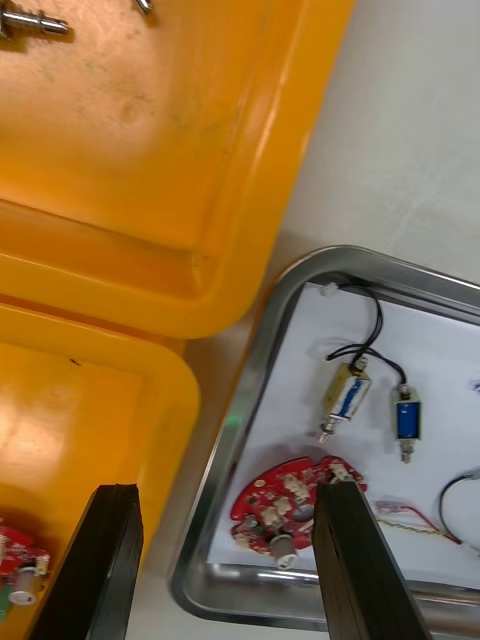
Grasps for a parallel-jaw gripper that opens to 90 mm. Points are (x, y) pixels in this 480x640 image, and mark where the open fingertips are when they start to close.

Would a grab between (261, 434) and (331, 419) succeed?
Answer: No

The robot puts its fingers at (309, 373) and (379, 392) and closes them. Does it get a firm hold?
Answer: Yes

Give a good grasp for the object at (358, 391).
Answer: [[313, 384], [369, 398]]

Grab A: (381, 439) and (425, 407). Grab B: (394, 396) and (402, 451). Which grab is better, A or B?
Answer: A

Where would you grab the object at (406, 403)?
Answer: [[371, 426], [426, 418]]

